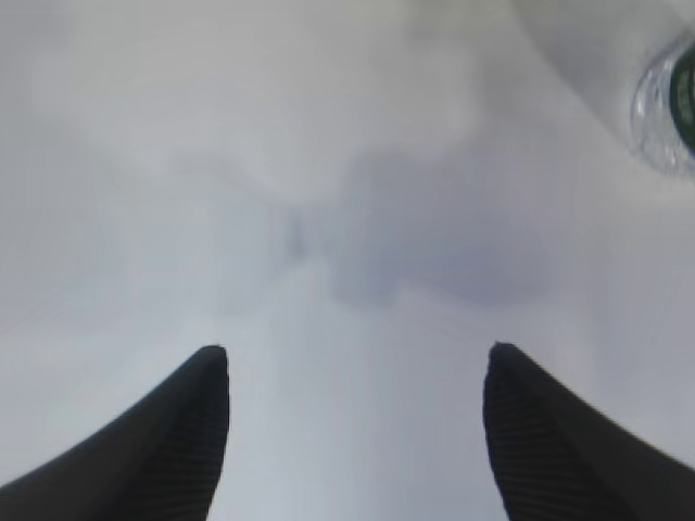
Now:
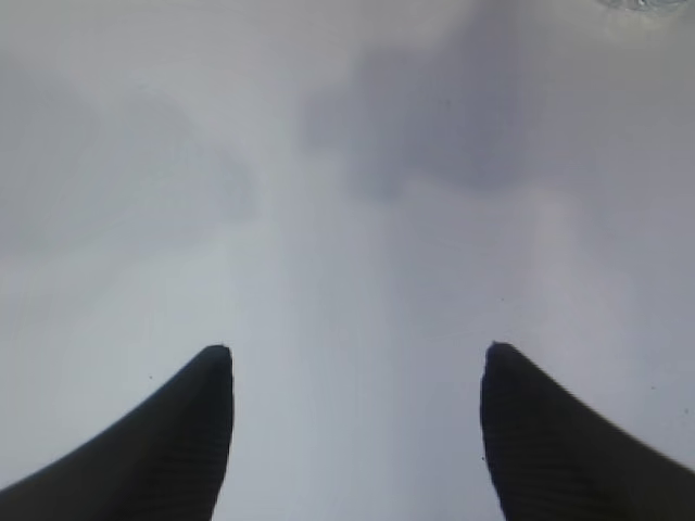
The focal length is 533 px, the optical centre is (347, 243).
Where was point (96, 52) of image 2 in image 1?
[131, 173]
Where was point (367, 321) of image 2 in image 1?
[395, 485]
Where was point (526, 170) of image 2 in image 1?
[579, 324]
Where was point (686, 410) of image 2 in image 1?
out of view
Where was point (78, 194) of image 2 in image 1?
[91, 320]
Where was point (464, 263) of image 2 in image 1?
hidden
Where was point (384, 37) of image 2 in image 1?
[433, 175]
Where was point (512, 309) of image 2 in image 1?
hidden
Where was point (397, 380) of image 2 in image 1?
out of view
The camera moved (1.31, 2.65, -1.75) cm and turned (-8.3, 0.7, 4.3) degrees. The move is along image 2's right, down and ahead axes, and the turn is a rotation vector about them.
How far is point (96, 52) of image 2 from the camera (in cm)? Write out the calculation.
Same point in image 1: (131, 173)
Lens distortion: small
Corrected for the turn = (131, 173) rotated by (8.3, -0.7, -4.3) degrees = (109, 109)
Parallax in y = 109 − 52 = 57 px
Pixels from centre = 109 − 243 = -134 px
Depth = (focal length × move down − pixels from centre × move ahead) ÷ parallax = (533 × 2.65 − (-134) × (-1.75)) ÷ 57 = (1412.45 − 234.5) ÷ 57 = 1177.95 ÷ 57 = 20.7 cm
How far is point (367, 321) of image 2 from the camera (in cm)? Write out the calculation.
Same point in image 1: (395, 485)
Lens distortion: small
Corrected for the turn = (395, 485) rotated by (8.3, -0.7, -4.3) degrees = (400, 393)
Parallax in y = 393 − 321 = 72 px
Pixels from centre = 393 − 243 = 150 px
Depth = (focal length × move down − pixels from centre × move ahead) ÷ parallax = (533 × 2.65 − 150 × (-1.75)) ÷ 72 = (1412.45 − (-262.5)) ÷ 72 = 1674.95 ÷ 72 = 23.3 cm
